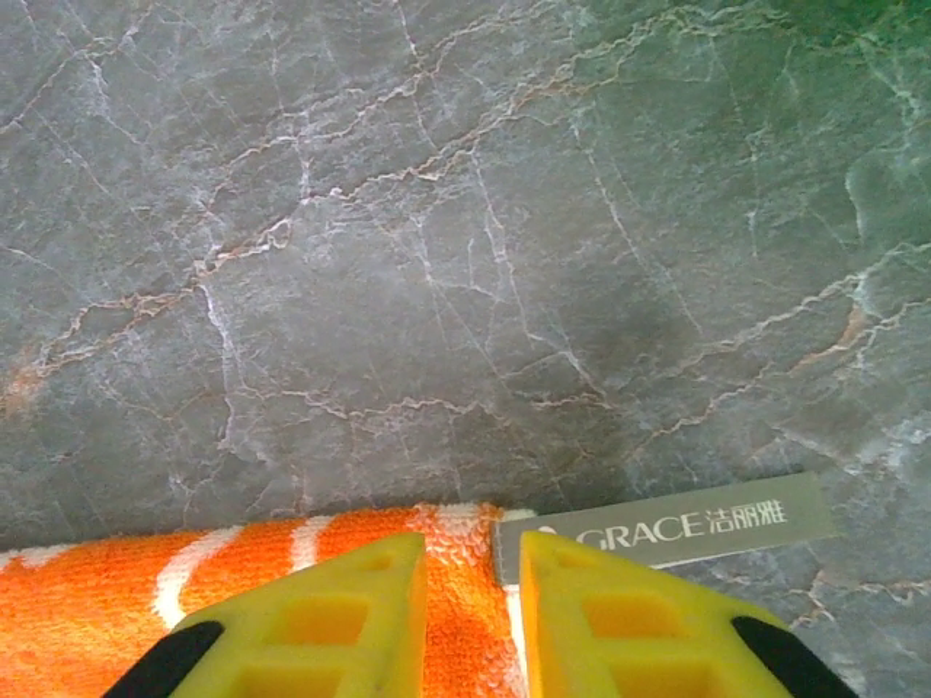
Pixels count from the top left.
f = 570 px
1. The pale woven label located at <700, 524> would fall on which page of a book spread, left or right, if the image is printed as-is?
right
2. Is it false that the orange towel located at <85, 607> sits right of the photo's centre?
yes
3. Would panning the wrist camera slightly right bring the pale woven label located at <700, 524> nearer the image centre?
yes
